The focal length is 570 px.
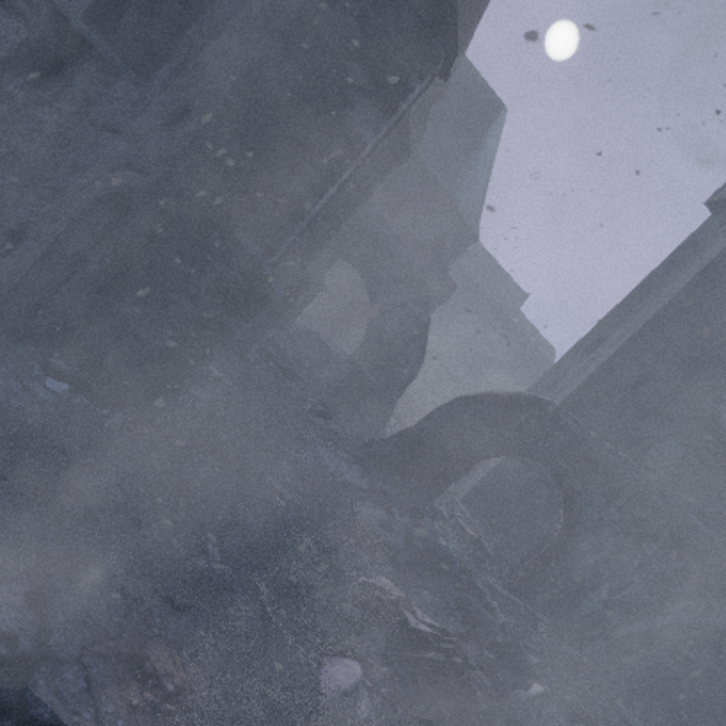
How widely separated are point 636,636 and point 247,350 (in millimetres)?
10725

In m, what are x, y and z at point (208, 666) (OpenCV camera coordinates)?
(-1.11, 2.20, 3.96)

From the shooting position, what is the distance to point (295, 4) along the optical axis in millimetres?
5568

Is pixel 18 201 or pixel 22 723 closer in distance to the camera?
pixel 22 723

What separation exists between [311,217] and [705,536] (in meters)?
11.4

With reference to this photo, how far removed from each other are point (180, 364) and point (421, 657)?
4.08m

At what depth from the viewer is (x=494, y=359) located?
40798 millimetres

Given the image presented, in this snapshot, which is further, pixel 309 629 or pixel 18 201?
pixel 309 629

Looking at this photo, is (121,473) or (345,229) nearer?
(121,473)

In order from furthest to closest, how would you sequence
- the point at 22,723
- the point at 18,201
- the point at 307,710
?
1. the point at 18,201
2. the point at 307,710
3. the point at 22,723

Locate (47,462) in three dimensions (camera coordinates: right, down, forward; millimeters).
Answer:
(-2274, 752, 4284)

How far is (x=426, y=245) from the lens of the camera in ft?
80.1

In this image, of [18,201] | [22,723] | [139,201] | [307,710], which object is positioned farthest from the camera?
[139,201]

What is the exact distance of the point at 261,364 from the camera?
12201 millimetres

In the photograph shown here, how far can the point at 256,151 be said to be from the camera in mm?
5918

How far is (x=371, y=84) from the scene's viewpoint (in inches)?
228

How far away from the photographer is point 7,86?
354 centimetres

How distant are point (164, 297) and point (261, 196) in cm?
142

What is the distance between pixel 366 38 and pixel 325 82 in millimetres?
540

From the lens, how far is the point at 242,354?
10507mm

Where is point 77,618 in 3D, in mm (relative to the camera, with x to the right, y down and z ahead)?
(-1651, 1500, 3292)

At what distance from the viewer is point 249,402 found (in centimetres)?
965

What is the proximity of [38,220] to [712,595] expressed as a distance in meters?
14.1
